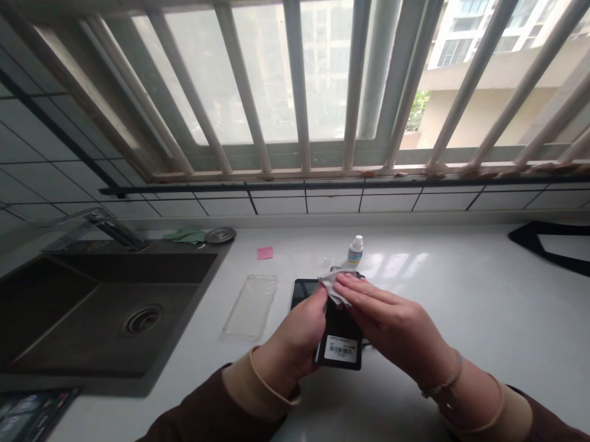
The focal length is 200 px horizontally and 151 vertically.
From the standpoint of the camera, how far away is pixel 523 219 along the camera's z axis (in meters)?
0.492

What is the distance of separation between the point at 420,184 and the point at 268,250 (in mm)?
449

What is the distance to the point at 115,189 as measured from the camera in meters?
0.559

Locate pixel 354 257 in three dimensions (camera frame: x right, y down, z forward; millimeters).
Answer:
(134, 109, 433)

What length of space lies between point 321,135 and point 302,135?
159 mm

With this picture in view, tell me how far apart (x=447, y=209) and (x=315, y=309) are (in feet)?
1.740

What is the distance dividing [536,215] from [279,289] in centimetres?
71.1

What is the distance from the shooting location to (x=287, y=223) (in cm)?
59.4

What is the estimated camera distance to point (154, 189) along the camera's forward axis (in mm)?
557

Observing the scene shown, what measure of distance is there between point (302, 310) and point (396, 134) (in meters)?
0.471

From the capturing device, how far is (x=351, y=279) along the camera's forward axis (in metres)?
0.293

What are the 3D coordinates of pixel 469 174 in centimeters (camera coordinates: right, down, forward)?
(41.4, -14.5, 43.9)

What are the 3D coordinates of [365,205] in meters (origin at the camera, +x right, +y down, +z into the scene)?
(0.201, -0.056, 0.542)

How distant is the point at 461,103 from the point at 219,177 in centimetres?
54.8

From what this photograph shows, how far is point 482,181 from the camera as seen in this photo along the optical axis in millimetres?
453

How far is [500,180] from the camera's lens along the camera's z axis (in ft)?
1.462

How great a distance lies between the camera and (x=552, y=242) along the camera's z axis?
412mm

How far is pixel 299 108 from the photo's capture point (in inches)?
14.95
